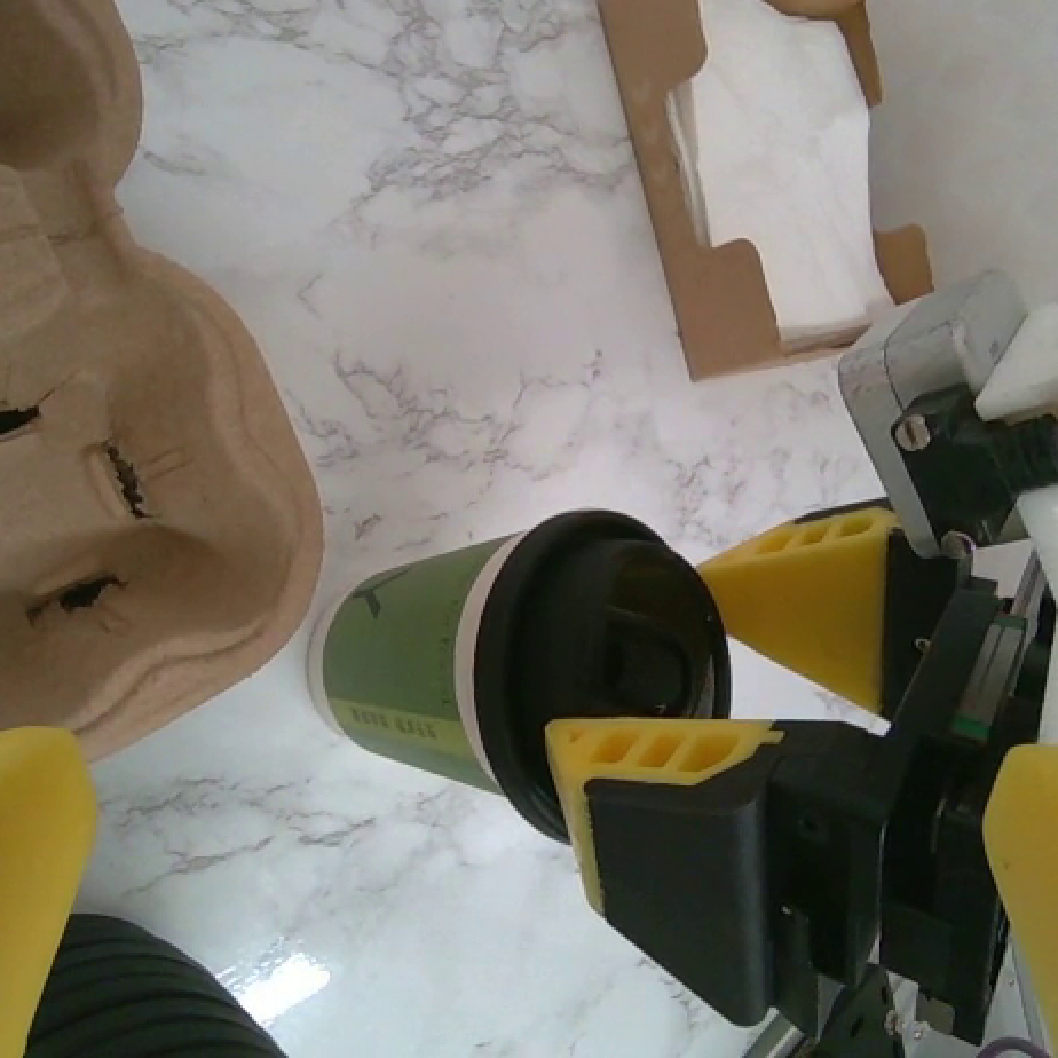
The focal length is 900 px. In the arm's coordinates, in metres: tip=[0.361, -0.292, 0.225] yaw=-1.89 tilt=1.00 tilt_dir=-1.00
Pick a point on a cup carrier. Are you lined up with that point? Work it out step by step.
Cup carrier: at (53, 417)
Going straight down, the gripper lands at: (115, 730)
Error right in the image ≈ -0.009 m
Error up in the image ≈ 0.074 m
Image right, in the arm's axes = (cos(yaw), sin(yaw)) = (cos(-1.89), sin(-1.89)) = (-0.314, -0.949)
Image up, in the arm's axes = (-sin(yaw), cos(yaw)) = (0.949, -0.314)
Move = error right × image right + error up × image up = -0.009 × (-0.314, -0.949) + 0.074 × (0.949, -0.314) = (0.073, -0.015) m
New position = tip + move = (0.361, -0.292) + (0.073, -0.015) = (0.434, -0.307) m
Length of the move = √(0.073² + (-0.015)²) = 0.075 m
Lined up (within 0.02 m)? 0.075 ≥ 0.02, so no
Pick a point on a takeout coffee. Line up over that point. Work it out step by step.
Takeout coffee: at (401, 669)
Going straight down, the gripper lands at: (115, 730)
Error right in the image ≈ 0.080 m
Error up in the image ≈ 0.014 m
Image right, in the arm's axes = (cos(yaw), sin(yaw)) = (cos(-1.89), sin(-1.89)) = (-0.314, -0.949)
Image up, in the arm's axes = (-sin(yaw), cos(yaw)) = (0.949, -0.314)
Move = error right × image right + error up × image up = 0.080 × (-0.314, -0.949) + 0.014 × (0.949, -0.314) = (-0.012, -0.080) m
New position = tip + move = (0.361, -0.292) + (-0.012, -0.080) = (0.349, -0.372) m
Length of the move = √((-0.012)² + (-0.080)²) = 0.081 m
Lined up to begin with (within 0.02 m)? 0.081 ≥ 0.02, so no
